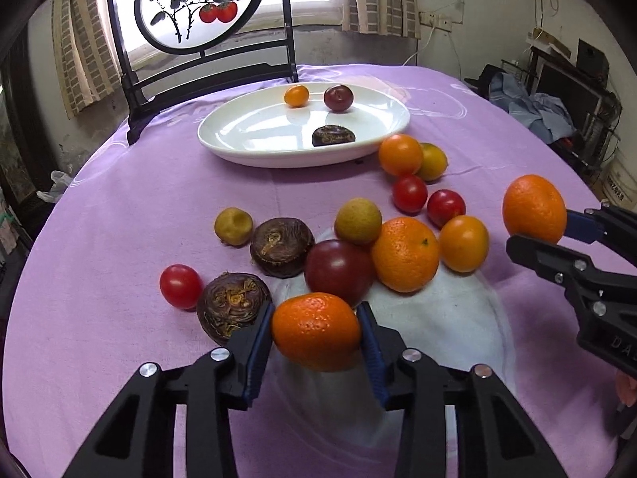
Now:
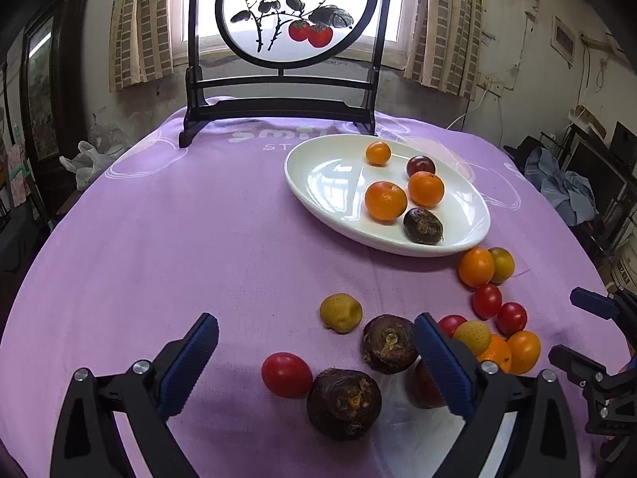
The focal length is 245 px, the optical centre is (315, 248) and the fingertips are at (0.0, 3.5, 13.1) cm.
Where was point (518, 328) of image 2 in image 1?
[452, 215]
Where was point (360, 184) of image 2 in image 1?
[277, 125]
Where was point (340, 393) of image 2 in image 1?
[220, 290]
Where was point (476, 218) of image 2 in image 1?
[394, 120]
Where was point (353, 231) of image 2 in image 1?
[250, 156]
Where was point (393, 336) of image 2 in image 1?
[276, 235]
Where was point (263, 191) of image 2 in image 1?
[188, 154]
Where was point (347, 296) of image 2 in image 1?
[235, 209]
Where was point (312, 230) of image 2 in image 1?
[223, 171]
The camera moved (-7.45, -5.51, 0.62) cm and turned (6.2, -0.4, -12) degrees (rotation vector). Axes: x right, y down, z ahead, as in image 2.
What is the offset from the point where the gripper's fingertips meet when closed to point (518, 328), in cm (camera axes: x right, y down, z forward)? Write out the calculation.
Same point in image 1: (452, 215)
Lens distortion: too large to triangulate
Depth by eye ≈ 14.9 cm
Right of the camera ≈ 17.5 cm
Down from the camera ≈ 6.9 cm
From the fingertips = (right, down, depth) - fingertips = (17.5, 6.9, 14.9) - (0.0, 3.5, 13.1) = (17.5, 3.4, 1.8) cm
Between the fingers? no
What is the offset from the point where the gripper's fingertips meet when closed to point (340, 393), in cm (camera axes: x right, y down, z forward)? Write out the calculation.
Same point in image 1: (220, 290)
Lens distortion: too large to triangulate
Depth by eye ≈ 11.7 cm
Right of the camera ≈ 1.4 cm
Down from the camera ≈ 7.9 cm
From the fingertips = (right, down, depth) - fingertips = (1.4, 7.9, 11.7) - (0.0, 3.5, 13.1) = (1.4, 4.4, -1.4) cm
Between the fingers? no
